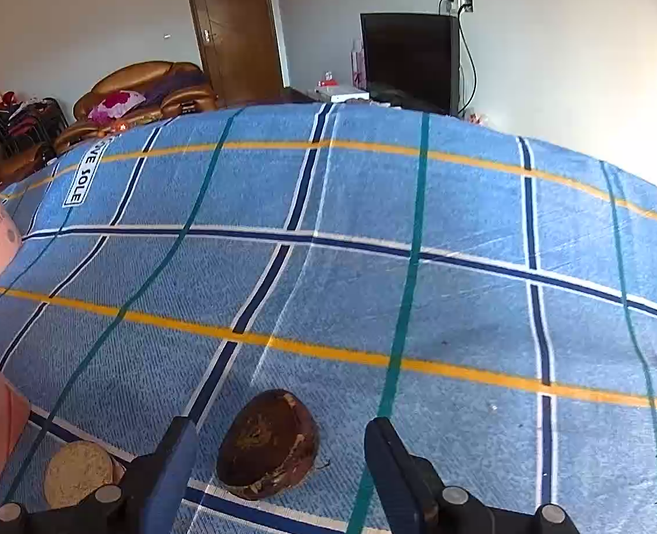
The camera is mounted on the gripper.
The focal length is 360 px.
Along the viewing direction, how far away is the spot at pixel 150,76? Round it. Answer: 285 centimetres
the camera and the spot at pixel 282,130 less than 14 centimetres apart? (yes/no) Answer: no
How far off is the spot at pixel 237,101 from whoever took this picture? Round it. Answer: 384 centimetres
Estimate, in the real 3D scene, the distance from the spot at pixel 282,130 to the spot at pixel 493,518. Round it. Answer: 27 centimetres
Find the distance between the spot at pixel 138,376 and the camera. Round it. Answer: 15 centimetres
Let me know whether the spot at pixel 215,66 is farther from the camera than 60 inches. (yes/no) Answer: yes
